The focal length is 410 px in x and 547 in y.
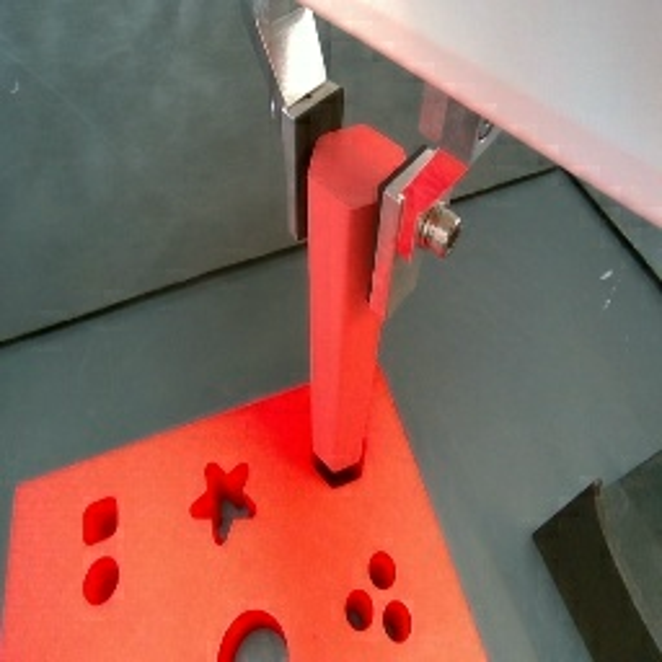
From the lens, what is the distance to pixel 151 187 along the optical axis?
0.345 metres

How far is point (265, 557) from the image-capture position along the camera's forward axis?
0.222m

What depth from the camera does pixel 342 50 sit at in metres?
0.377

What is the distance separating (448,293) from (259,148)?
0.657ft

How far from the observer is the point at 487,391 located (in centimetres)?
33.3

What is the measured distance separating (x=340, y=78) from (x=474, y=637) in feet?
1.146

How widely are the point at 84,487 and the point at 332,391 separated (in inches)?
6.33

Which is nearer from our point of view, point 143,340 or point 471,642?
point 471,642

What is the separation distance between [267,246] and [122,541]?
22.4 centimetres

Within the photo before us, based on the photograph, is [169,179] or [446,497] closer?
[446,497]

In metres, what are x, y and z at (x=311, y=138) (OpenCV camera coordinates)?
(-0.004, -0.048, 0.132)

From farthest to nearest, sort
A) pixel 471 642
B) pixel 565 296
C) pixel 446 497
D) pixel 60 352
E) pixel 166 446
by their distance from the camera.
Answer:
pixel 565 296 > pixel 60 352 > pixel 446 497 > pixel 166 446 > pixel 471 642

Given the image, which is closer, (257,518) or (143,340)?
(257,518)

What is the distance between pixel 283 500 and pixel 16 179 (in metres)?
0.285

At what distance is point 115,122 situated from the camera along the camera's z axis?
1.083ft

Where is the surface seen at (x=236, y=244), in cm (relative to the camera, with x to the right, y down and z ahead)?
(-7.9, -6.2, 37.2)

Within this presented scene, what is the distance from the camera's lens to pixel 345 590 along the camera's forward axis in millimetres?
216

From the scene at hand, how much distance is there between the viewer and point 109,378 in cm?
32.5

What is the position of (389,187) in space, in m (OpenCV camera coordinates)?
(0.018, -0.031, 0.112)

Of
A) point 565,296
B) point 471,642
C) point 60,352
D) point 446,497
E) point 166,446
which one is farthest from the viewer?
point 565,296

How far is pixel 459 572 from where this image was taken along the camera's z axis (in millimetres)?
269

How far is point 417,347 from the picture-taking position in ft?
1.147

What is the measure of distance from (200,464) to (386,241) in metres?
0.176
